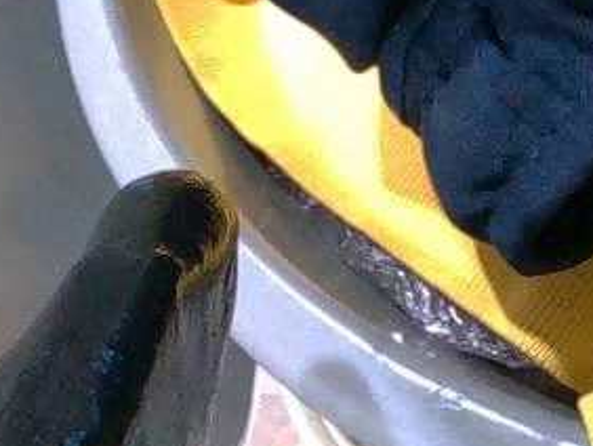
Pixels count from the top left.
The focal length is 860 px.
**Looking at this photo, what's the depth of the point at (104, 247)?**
8.3 centimetres

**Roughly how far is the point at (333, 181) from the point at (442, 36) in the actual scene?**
4.7 centimetres

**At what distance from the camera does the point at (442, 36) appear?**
12.8 centimetres

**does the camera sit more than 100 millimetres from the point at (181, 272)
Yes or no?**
No

